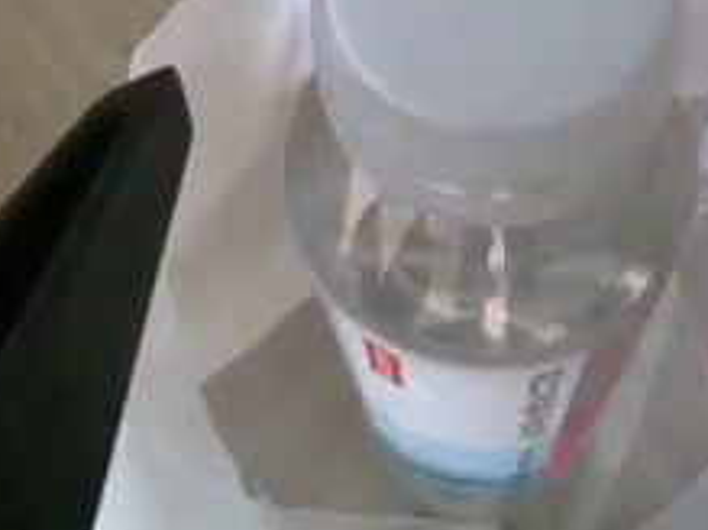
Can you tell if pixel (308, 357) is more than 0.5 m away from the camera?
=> No
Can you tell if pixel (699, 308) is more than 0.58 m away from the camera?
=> No
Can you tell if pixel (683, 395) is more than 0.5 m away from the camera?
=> No
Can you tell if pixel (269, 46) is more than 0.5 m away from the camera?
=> No
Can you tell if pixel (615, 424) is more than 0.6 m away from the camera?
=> No
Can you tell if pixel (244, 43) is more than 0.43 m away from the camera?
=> No
